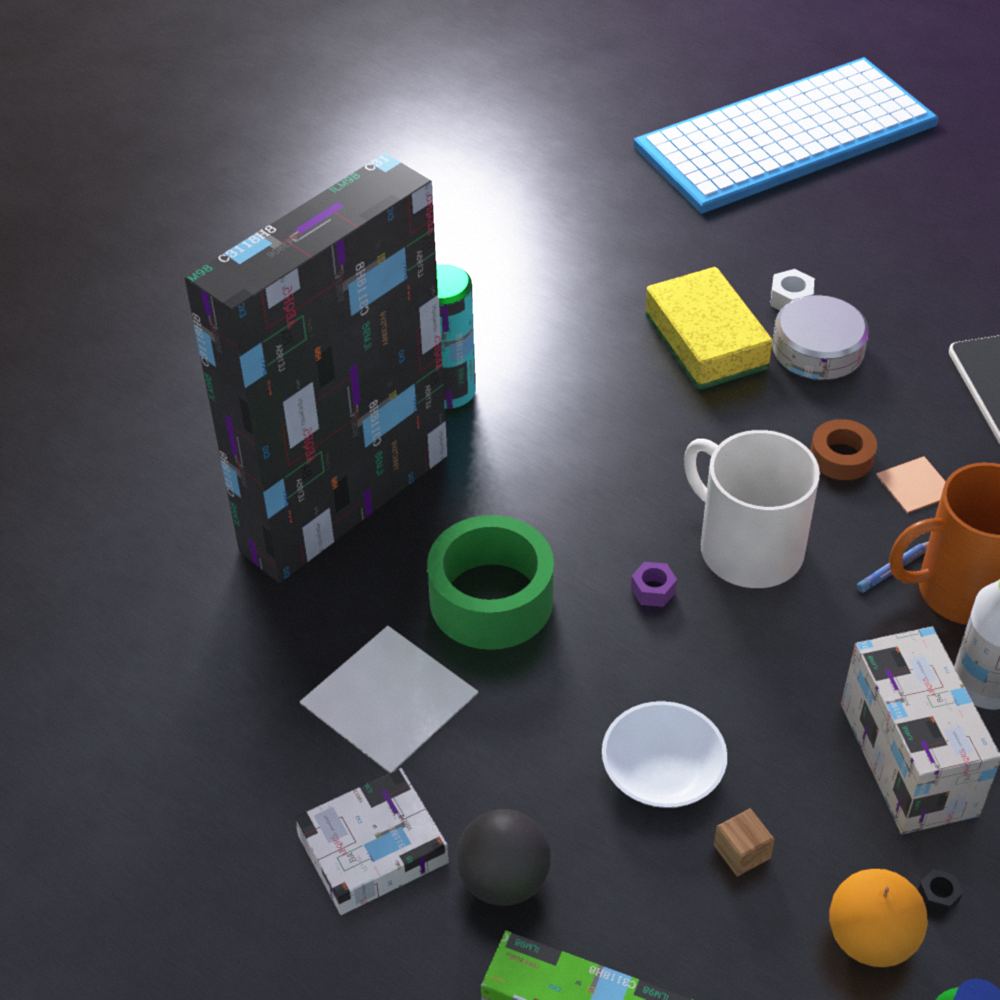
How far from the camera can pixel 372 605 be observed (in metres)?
1.382

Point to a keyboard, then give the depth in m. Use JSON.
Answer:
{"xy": [783, 134], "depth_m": 1.774}

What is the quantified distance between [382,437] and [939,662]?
48.1cm

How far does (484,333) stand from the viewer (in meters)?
1.600

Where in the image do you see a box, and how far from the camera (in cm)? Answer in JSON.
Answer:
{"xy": [371, 840], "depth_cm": 120.5}

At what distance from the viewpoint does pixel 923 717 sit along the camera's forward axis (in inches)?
47.46

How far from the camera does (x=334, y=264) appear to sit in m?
1.233

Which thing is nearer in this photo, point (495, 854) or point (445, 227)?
point (495, 854)

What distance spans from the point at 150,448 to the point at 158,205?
0.348 m

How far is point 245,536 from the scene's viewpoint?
1.393 metres

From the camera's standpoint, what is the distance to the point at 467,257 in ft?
5.493

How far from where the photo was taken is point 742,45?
191.5 cm

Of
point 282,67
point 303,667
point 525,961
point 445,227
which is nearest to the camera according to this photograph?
point 525,961

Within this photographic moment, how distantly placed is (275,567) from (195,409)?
22.5 centimetres

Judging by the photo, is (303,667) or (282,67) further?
(282,67)

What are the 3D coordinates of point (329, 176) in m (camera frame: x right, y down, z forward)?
(-0.178, -0.338, 1.764)

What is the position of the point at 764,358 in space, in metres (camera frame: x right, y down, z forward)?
(0.243, -0.130, 1.548)

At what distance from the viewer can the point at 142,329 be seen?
161.0 cm

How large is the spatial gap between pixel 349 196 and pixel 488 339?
0.360m
